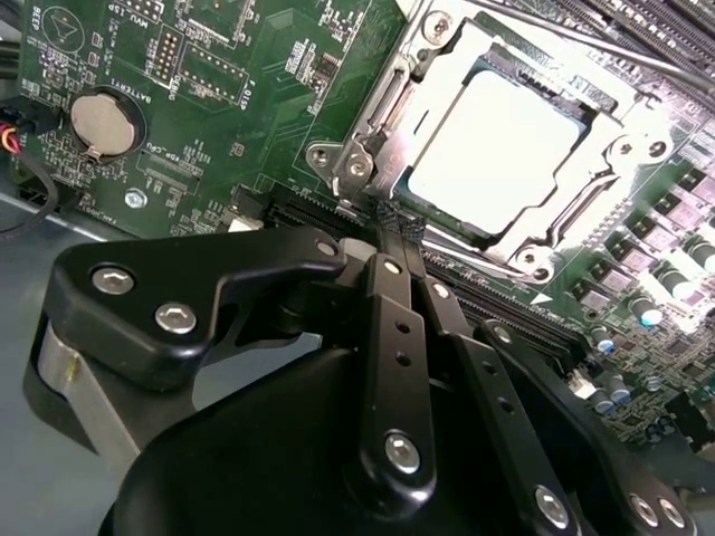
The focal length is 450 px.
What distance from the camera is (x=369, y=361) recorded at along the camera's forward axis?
7.9cm

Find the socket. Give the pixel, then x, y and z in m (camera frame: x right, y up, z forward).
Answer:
[525,261], at (0.061, 0.001, 0.160)

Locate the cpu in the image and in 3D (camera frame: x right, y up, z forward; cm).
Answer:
[492, 152], at (4.2, 3.5, 13.7)

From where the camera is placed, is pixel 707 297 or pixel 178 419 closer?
pixel 178 419

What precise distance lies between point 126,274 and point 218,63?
8.7cm

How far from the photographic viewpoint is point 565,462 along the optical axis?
90 millimetres

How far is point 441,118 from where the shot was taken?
0.435 ft

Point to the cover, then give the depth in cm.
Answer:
[385,106], 13.2 cm

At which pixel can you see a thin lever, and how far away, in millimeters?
(619,50), 125 millimeters

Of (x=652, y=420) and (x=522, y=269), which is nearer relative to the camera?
(x=522, y=269)

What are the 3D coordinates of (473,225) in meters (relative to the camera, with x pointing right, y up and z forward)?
(0.041, 0.014, 0.155)

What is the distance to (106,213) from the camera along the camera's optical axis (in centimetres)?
16.4

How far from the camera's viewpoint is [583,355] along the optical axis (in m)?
0.175

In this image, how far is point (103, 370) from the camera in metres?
0.069

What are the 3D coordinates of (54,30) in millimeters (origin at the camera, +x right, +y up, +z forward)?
(-90, 71, 131)

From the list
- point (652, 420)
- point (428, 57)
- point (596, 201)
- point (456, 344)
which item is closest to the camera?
point (456, 344)

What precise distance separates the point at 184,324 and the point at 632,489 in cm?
8.4

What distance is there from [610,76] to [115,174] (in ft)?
0.537

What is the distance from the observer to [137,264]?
0.078 metres

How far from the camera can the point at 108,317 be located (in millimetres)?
66

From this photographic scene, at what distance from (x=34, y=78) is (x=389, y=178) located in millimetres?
117
